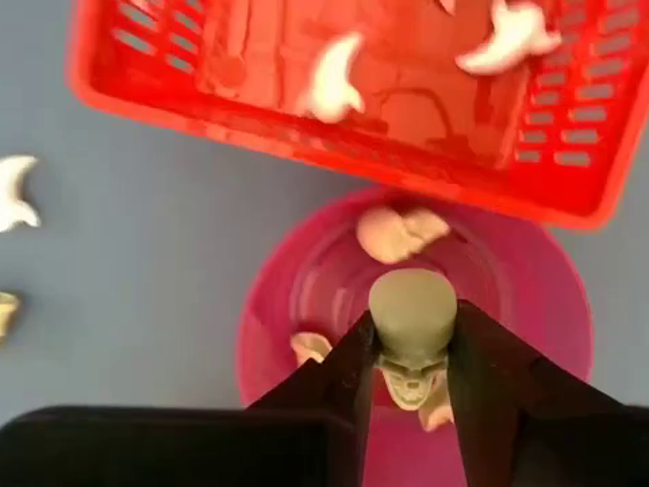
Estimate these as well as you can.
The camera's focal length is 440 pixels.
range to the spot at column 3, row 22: 16.7 centimetres.
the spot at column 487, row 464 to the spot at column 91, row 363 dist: 18.0 centimetres.
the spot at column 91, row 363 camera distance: 19.2 centimetres.
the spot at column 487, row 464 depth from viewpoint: 6.3 centimetres.
